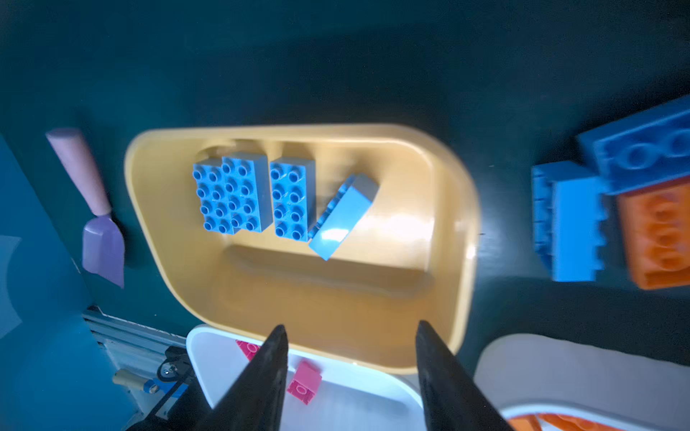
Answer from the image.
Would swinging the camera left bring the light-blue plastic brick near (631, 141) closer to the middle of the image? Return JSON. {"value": "no"}
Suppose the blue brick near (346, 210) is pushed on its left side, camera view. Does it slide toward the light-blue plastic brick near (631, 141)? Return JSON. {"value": "yes"}
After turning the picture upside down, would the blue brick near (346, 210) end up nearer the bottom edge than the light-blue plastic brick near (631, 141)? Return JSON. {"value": "no"}
